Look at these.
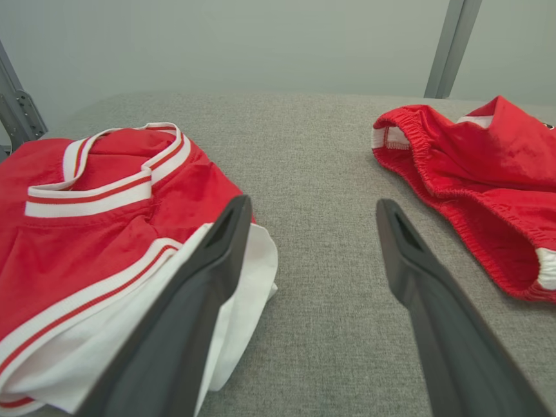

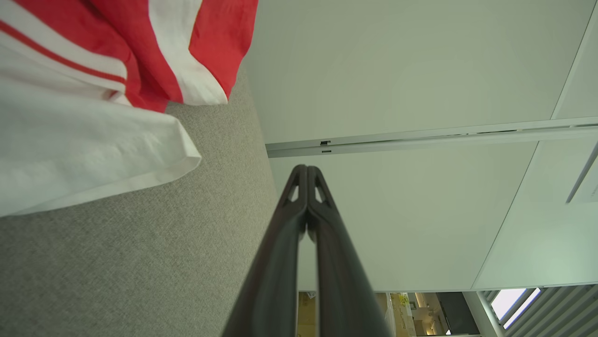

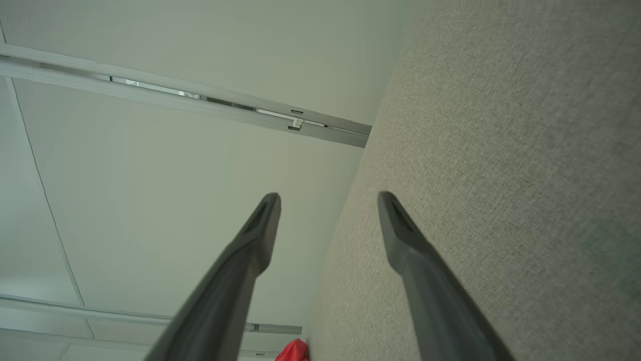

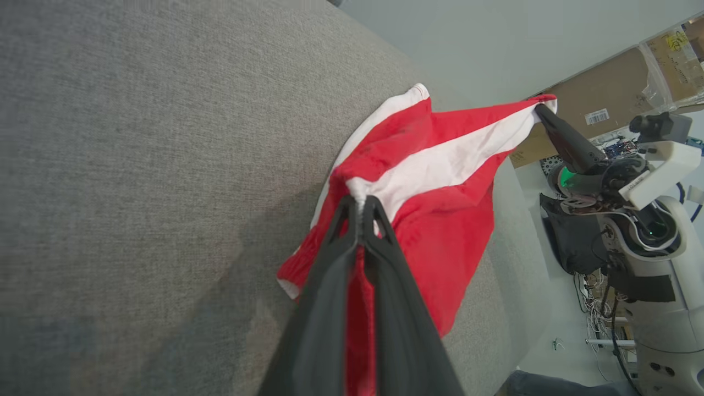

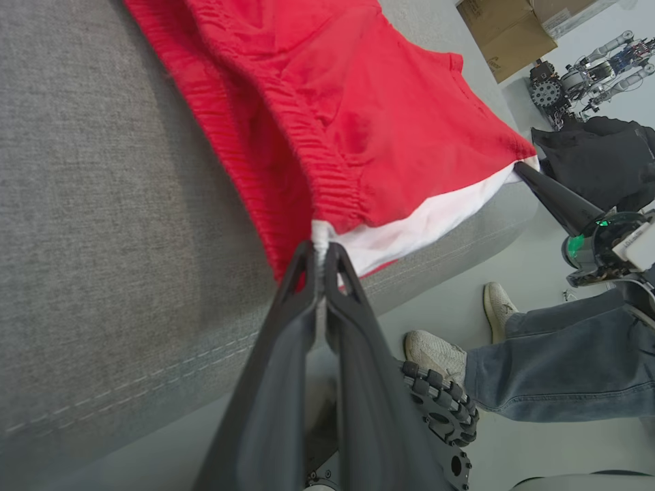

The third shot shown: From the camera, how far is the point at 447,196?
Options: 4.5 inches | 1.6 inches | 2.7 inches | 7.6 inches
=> 7.6 inches
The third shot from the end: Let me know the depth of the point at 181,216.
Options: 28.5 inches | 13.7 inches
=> 28.5 inches
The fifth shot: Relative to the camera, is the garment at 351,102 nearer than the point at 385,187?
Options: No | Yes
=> No
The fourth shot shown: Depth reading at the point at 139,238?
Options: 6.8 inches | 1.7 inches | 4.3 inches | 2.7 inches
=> 4.3 inches
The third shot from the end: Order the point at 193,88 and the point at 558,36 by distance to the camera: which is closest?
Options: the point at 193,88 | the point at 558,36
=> the point at 558,36
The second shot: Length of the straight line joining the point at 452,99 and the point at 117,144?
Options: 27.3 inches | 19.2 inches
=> 27.3 inches
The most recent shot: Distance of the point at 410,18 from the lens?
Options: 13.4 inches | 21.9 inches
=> 13.4 inches
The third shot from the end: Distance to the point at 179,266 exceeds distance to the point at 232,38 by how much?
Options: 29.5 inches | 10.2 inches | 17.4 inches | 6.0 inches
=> 10.2 inches
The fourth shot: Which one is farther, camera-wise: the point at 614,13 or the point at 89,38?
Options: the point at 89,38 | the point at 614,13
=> the point at 614,13
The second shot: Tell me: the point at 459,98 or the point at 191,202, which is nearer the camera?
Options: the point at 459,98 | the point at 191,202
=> the point at 191,202
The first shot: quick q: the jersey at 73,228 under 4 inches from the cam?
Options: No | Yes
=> No
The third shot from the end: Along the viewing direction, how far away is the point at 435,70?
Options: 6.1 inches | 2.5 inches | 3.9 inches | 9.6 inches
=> 9.6 inches
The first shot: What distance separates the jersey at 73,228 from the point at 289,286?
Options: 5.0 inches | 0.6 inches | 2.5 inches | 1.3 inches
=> 5.0 inches
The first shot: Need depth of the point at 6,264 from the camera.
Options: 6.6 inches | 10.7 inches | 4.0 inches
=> 6.6 inches
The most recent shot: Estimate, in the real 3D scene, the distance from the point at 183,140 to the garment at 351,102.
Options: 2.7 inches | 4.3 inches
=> 4.3 inches
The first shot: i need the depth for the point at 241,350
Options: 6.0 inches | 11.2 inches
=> 6.0 inches
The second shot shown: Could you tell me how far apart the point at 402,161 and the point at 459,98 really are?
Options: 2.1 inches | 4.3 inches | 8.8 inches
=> 8.8 inches
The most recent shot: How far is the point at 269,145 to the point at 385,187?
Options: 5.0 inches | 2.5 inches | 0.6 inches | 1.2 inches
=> 2.5 inches
